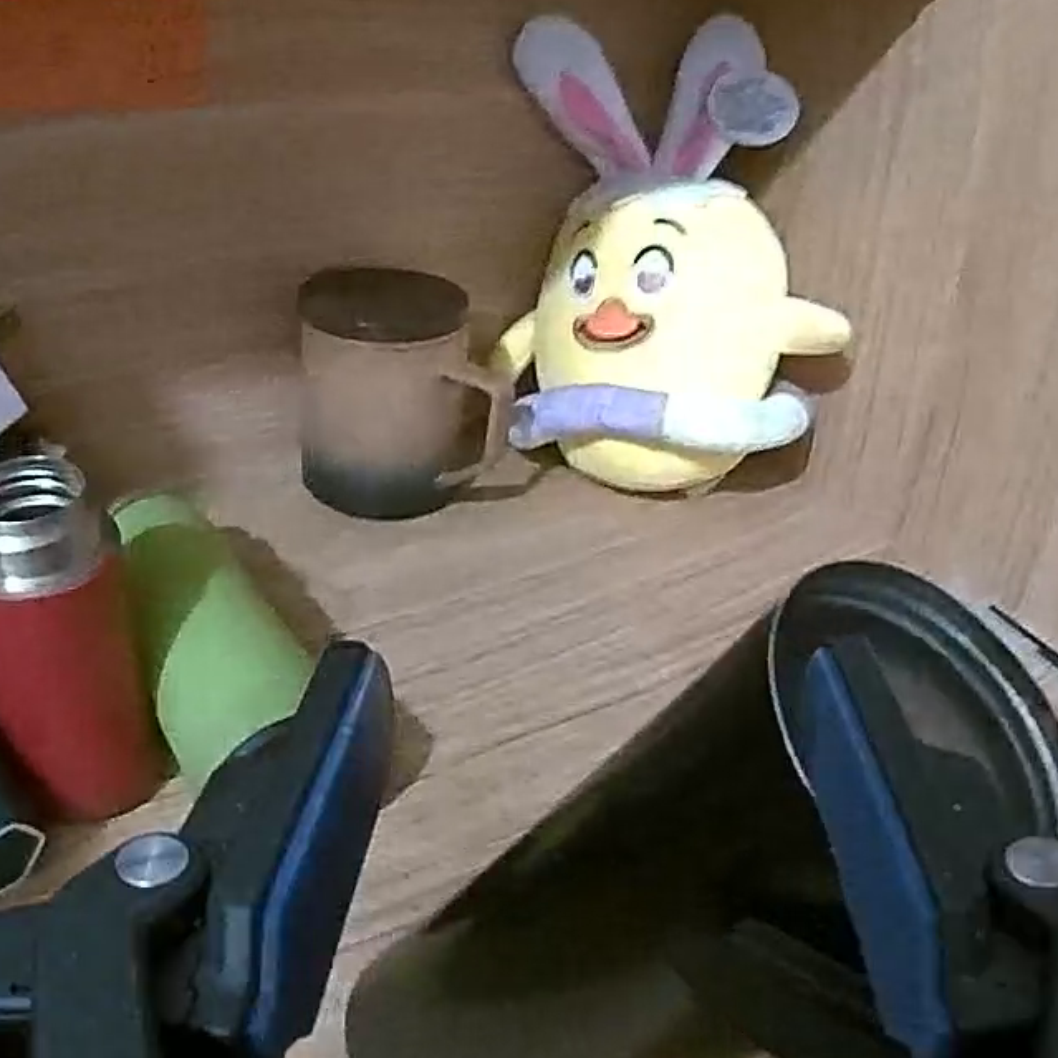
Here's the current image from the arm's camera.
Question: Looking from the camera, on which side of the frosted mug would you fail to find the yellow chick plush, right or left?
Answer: Left.

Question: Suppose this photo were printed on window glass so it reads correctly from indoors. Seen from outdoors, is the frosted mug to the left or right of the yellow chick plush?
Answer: Right.

